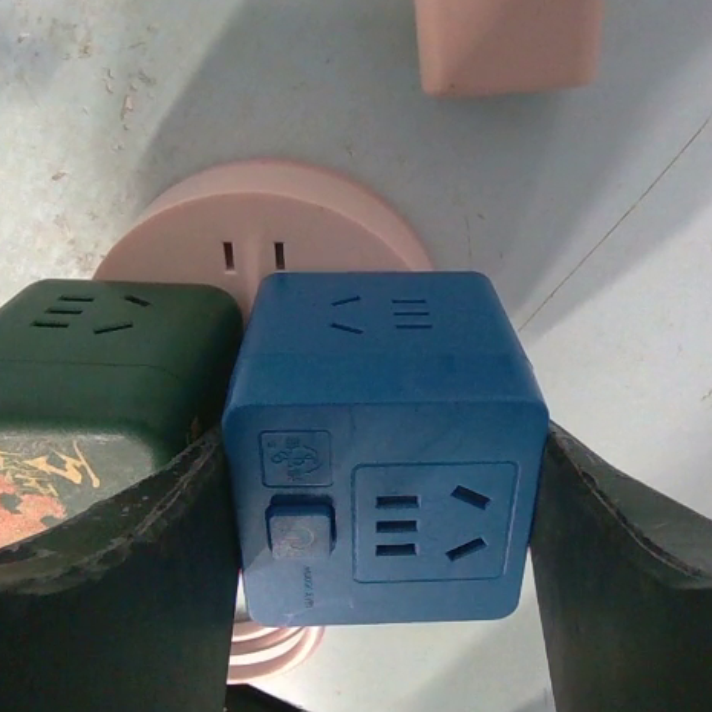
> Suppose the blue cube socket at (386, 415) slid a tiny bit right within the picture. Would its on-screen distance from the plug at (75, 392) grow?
yes
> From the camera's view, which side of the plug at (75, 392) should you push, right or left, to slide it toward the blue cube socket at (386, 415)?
left
